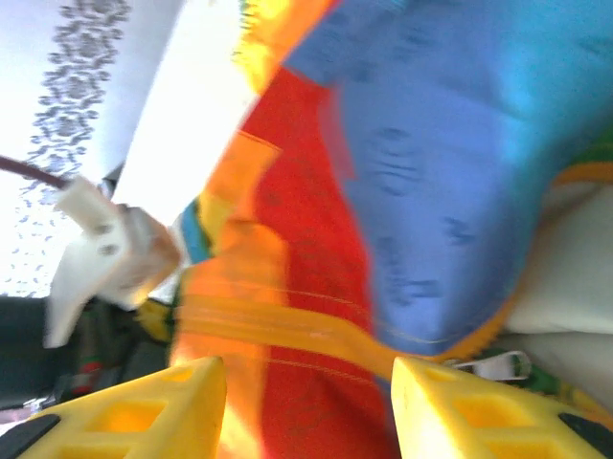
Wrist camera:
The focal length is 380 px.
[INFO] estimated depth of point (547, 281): 12.2 cm
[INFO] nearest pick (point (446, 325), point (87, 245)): Point (446, 325)
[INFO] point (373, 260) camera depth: 13.0 cm
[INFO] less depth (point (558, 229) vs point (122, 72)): Point (558, 229)
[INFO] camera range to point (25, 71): 47.9 cm
